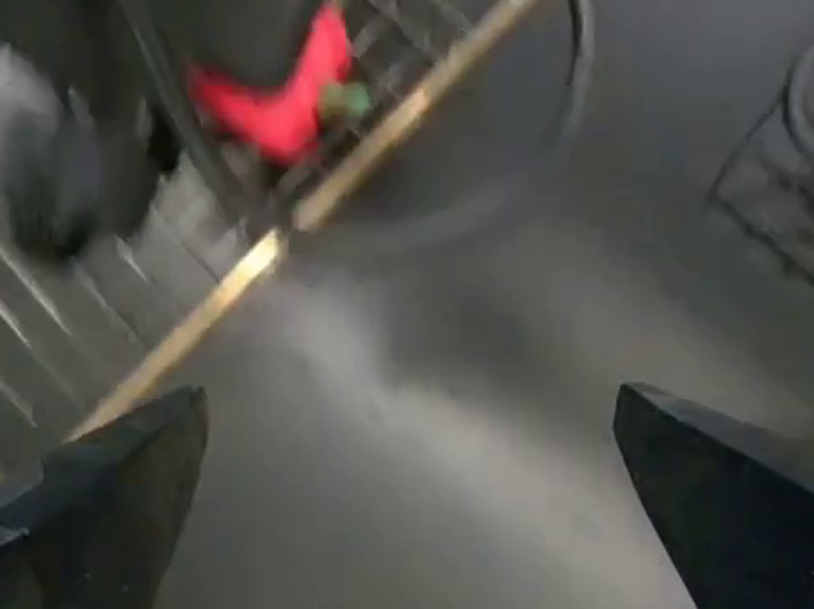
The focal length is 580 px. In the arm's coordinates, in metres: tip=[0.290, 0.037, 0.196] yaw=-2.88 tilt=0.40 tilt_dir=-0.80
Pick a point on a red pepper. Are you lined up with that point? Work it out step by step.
Red pepper: pixel (269, 116)
Spot straight below the gripper: (469, 351)
Offset right in the image: about -0.085 m
Offset up in the image: about 0.107 m
Image right, in the arm's axes = (cos(yaw), sin(yaw)) = (cos(-2.88), sin(-2.88)) = (-0.966, -0.259)
Image up, in the arm's axes = (-sin(yaw), cos(yaw)) = (0.259, -0.966)
Move = offset right * image right + offset up * image up = -0.085 * (-0.966, -0.259) + 0.107 * (0.259, -0.966) = (0.110, -0.081) m
Target = tip + move = (0.290, 0.037) + (0.110, -0.081) = (0.400, -0.044) m
Length of the move = sqrt(0.110^2 + (-0.081)^2) = 0.137 m
Lined up (within 0.02 m)? 0.137 >= 0.02, so no
